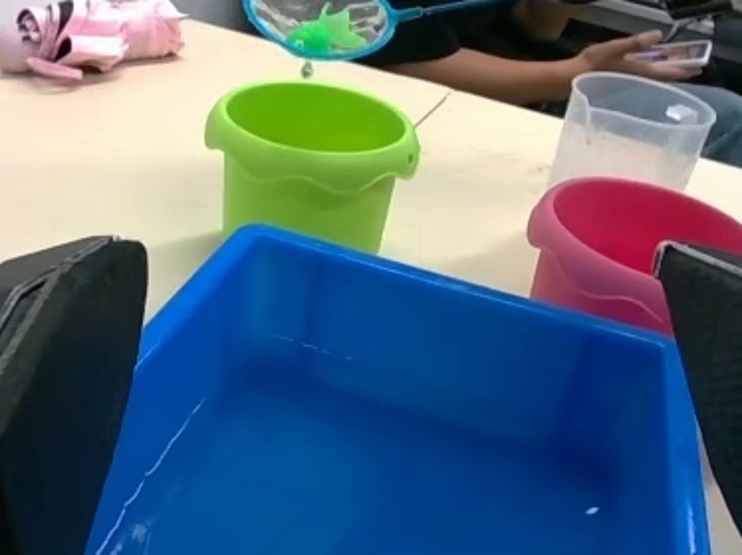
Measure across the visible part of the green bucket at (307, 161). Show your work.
True size ≈ 10.1 cm
Edge pixels: (215, 150), (410, 175)
Apparent size = √((410 − 215)² + (175 − 150)²) = 197 px
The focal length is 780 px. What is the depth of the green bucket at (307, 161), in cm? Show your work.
Distance = focal length × true size ÷ apparent size = 780 × 10.1 ÷ 197 = 40.0 cm
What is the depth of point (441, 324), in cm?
32.7
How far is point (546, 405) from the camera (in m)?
0.329
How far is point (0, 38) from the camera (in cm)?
66.8
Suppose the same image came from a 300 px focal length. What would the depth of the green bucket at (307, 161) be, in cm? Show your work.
Distance = focal length × true size ÷ apparent size = 300 × 10.1 ÷ 197 = 15.4 cm
